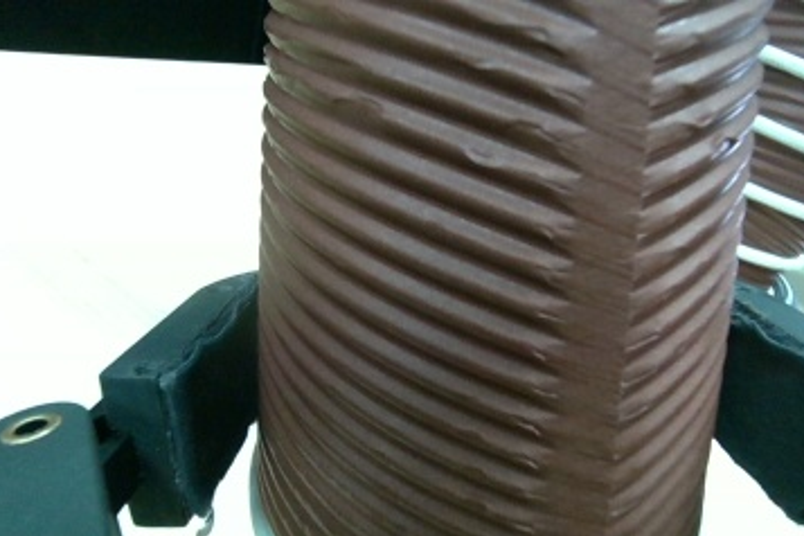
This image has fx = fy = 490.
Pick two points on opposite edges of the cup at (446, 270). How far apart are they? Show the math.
Real size ≈ 6.3 cm
Edges: (260, 270), (735, 270)
Size in pixels = 735 − 260 = 475 px
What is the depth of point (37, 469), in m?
0.054
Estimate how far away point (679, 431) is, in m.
0.061
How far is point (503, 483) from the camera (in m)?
0.055
